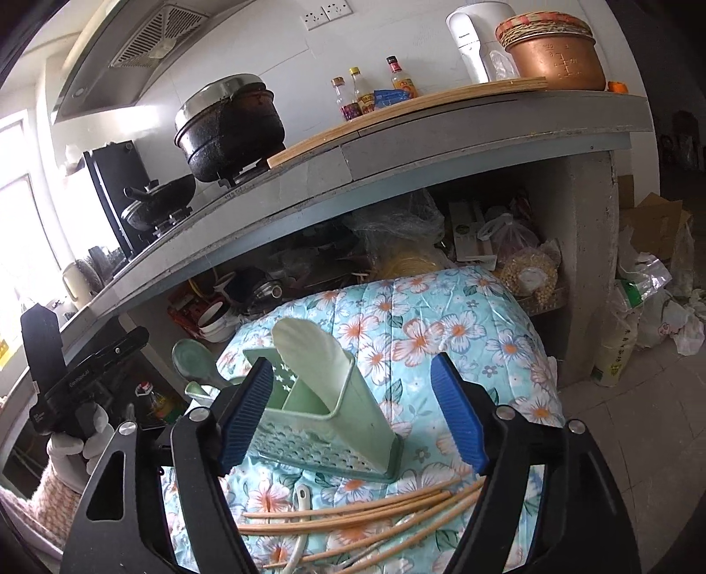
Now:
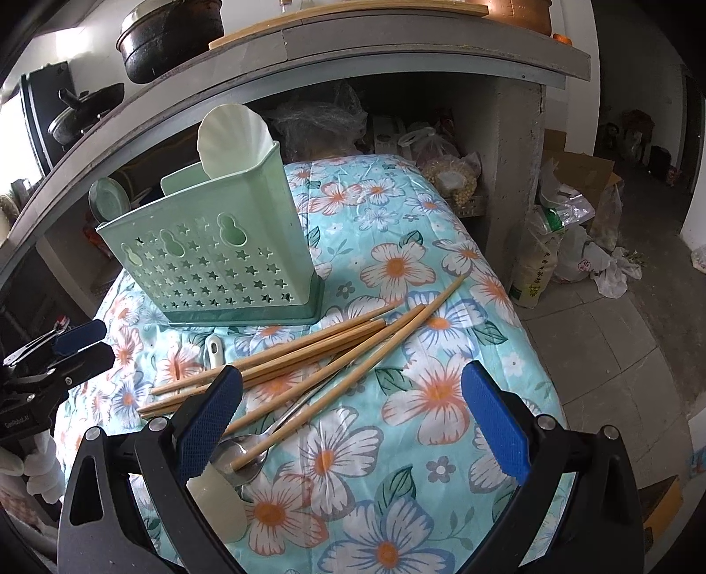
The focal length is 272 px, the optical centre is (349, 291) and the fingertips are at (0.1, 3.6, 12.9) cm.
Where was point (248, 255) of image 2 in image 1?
[332, 449]
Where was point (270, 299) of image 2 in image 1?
[353, 467]
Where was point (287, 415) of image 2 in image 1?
[360, 555]
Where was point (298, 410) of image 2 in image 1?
[369, 553]
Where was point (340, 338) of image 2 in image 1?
[411, 506]
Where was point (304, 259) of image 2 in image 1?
[384, 437]
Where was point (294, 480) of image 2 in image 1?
out of view
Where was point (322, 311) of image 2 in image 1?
[400, 472]
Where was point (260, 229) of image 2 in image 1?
[343, 443]
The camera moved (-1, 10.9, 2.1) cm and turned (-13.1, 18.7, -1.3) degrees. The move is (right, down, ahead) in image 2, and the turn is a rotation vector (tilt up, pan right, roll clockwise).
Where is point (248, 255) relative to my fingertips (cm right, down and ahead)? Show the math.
Same point in image 1: (332, 449)
Lens distortion: too large to triangulate
Depth ≈ 18.5 cm
Right of the camera ≈ -7.3 cm
Down from the camera ≈ -2.6 cm
Offset = (right, down, depth) - fingertips = (-7.3, -2.6, 18.5) - (0.1, 3.6, 12.9) = (-7.4, -6.2, 5.6) cm
Between the fingers? no
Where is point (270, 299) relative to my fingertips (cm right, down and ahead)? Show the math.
Same point in image 1: (353, 467)
Lens distortion: too large to triangulate
Depth ≈ 22.6 cm
Right of the camera ≈ -6.8 cm
Down from the camera ≈ 0.6 cm
Offset = (right, down, depth) - fingertips = (-6.8, 0.6, 22.6) - (0.1, 3.6, 12.9) = (-6.9, -3.0, 9.7) cm
Between the fingers? no
